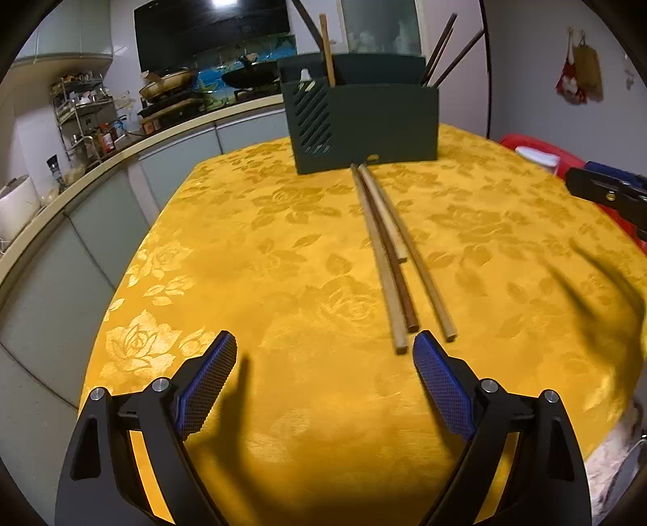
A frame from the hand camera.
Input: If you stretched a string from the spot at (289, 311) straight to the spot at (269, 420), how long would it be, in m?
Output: They're about 0.07m apart.
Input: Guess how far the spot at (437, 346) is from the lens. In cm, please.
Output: Roughly 9cm.
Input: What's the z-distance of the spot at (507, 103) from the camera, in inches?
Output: About 52in.
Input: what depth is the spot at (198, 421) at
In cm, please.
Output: That's 7cm.
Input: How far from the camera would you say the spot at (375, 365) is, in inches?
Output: 5in from the camera.
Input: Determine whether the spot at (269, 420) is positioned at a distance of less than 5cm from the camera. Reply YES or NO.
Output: NO
